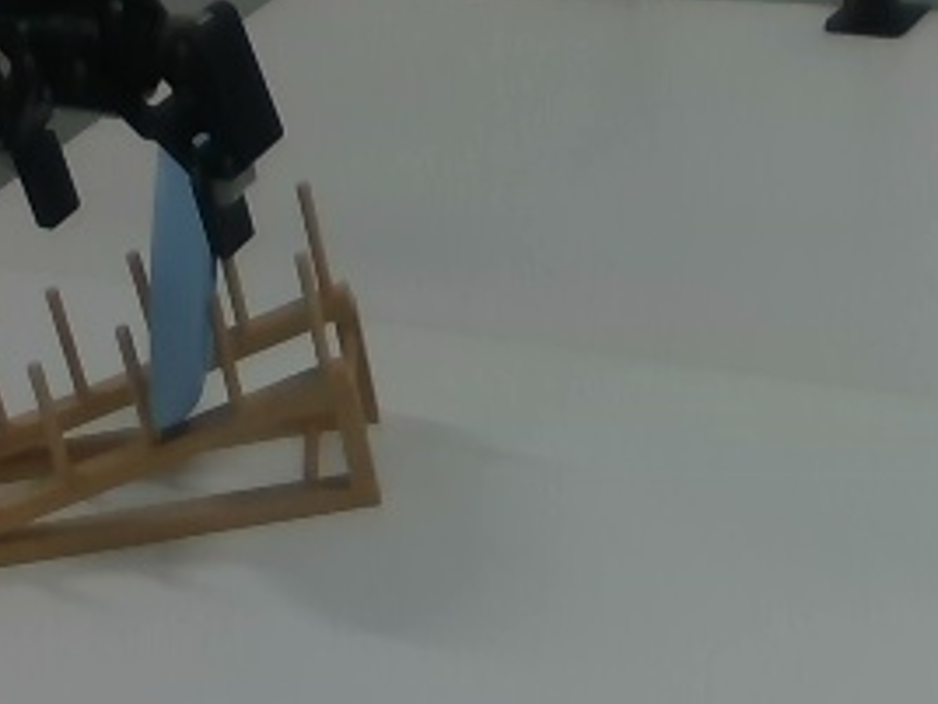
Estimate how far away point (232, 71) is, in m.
0.80
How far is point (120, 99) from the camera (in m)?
0.81
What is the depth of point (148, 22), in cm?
80.5
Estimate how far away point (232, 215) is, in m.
0.84
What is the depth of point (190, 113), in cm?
83.5
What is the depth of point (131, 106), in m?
0.81
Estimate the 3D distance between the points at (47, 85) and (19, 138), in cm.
3.6
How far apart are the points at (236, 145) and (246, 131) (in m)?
0.01
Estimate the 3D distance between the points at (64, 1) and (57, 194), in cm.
13.1
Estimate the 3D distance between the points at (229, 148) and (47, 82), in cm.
8.6
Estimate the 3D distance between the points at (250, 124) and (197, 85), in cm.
3.2
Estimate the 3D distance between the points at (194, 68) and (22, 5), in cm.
6.5
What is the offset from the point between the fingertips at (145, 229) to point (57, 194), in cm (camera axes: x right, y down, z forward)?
-3.9, -1.6, 1.3
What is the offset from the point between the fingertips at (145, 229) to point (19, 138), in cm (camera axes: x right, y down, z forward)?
-4.8, -3.5, -1.8
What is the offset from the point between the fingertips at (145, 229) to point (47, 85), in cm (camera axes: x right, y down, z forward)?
-3.0, -5.2, -4.4
